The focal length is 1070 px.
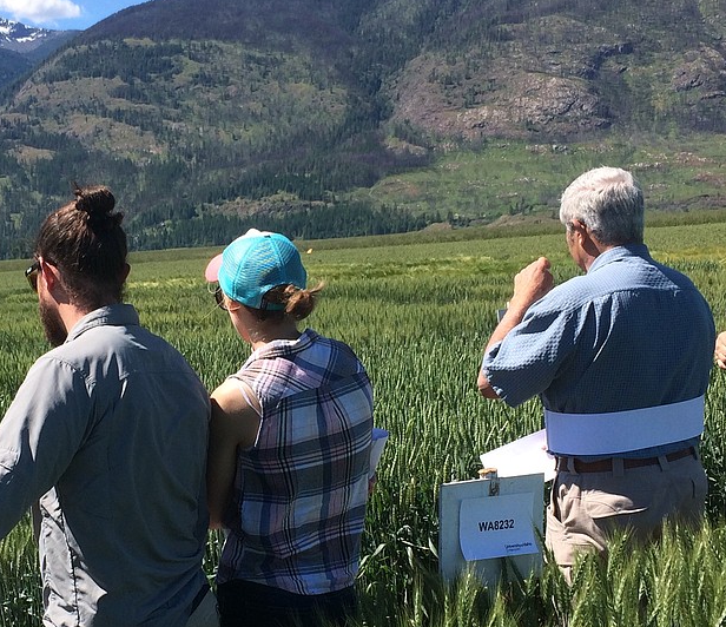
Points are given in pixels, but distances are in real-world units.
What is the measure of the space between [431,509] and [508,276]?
2547cm

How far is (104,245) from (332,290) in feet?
78.4

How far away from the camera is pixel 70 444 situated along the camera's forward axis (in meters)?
2.07

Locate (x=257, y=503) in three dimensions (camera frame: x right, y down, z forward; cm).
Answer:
(-24, 44, 244)

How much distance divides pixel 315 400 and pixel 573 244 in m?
1.11

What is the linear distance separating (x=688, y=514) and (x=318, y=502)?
49.8 inches

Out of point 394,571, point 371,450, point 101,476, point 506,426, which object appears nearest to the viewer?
point 101,476

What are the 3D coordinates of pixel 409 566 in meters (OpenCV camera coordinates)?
(0.18, 1.00, 4.17)

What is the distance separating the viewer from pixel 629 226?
3130mm

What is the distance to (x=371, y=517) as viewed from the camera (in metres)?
4.19

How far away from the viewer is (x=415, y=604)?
2.35 metres

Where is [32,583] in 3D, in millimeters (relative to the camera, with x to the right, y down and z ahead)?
(-1013, 828, 3185)

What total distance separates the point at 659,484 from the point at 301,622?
1.22 meters

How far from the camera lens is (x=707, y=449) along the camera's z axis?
574 centimetres

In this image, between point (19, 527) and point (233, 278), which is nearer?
point (233, 278)

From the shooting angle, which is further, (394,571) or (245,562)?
(394,571)

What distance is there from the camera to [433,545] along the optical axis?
4.21m

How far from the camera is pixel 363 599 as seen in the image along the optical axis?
2.45 meters

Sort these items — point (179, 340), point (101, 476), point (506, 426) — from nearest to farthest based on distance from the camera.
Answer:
point (101, 476) < point (506, 426) < point (179, 340)

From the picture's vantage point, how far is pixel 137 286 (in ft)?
117

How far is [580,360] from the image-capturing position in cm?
300

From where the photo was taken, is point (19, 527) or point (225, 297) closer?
point (225, 297)

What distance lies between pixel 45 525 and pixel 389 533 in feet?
6.97
